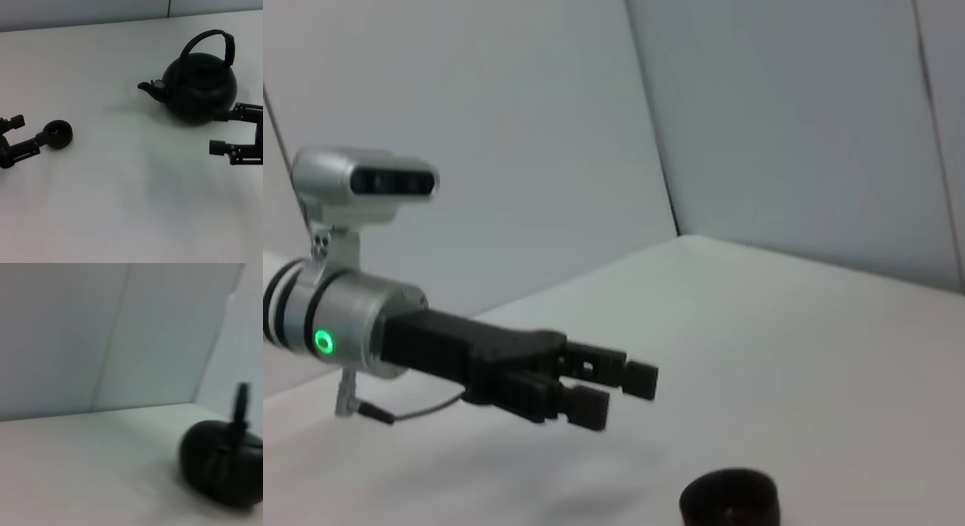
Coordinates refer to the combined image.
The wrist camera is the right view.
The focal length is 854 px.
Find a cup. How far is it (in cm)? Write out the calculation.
Position in the image: (728, 499)
Opposite edges: (681, 497), (777, 497)
Span in pixels = 777 − 681 = 96 px
Actual span ≈ 5.0 cm
Depth = focal length × actual span / span in pixels = 854 × 5.0 / 96 = 44.5 cm
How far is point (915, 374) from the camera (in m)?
0.574
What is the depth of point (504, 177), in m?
0.931
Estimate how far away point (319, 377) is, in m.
0.861
